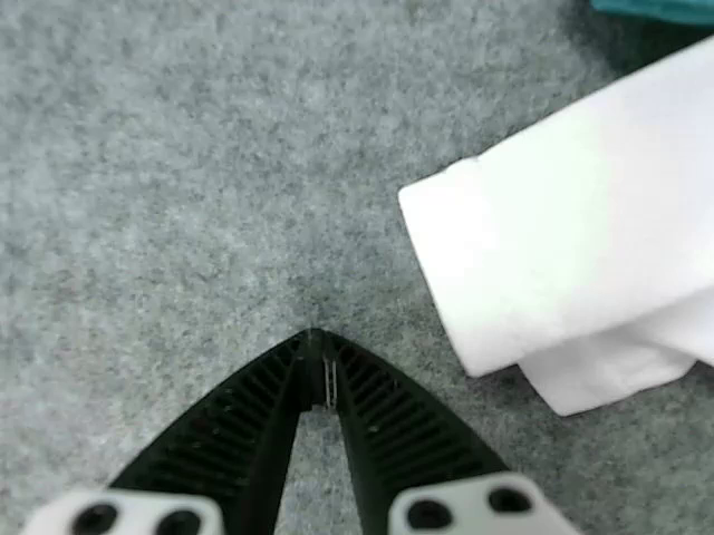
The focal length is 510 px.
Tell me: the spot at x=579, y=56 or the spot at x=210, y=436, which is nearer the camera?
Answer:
the spot at x=210, y=436
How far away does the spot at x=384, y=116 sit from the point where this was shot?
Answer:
11.4 centimeters
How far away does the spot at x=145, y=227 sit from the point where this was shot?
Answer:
11.9 centimeters
